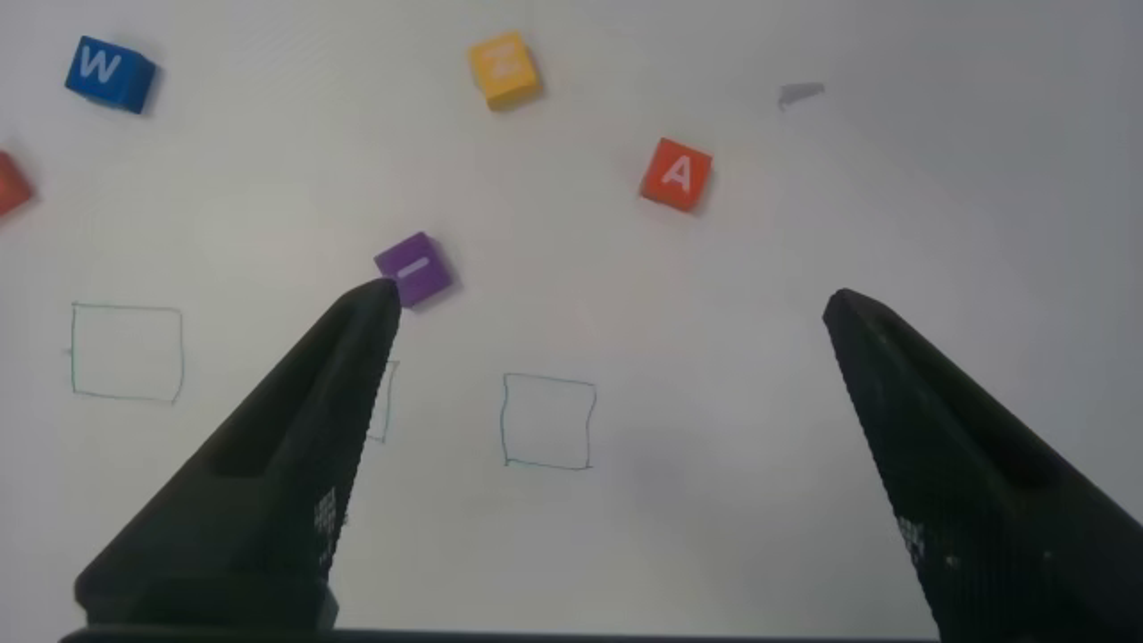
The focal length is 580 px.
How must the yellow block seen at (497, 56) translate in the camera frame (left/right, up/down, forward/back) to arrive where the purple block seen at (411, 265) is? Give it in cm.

left: 4, down: 11, back: 1

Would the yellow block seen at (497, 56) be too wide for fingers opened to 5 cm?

No.

